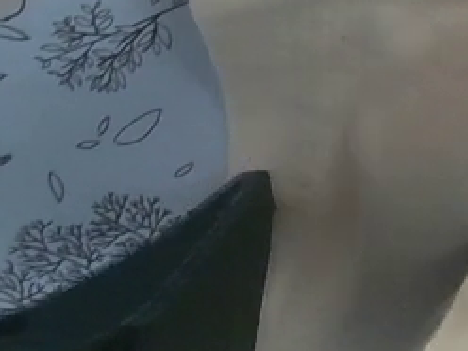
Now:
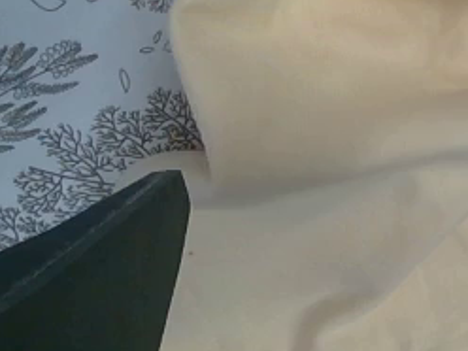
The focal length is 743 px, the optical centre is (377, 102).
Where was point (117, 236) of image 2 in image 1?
on the gripper
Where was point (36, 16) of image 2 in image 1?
out of view
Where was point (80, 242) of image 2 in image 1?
on the gripper
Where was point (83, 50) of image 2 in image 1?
out of view
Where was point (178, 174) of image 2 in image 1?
on the gripper
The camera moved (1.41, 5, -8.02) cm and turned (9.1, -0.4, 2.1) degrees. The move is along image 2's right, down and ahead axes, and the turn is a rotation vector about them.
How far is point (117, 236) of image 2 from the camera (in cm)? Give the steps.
Match in image 1: it moves with the camera, so can't triangulate
Estimated depth ≈ 11.3 cm
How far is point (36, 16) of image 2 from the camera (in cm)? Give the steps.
Match in image 1: out of view, so can't triangulate
Estimated depth ≈ 21.2 cm
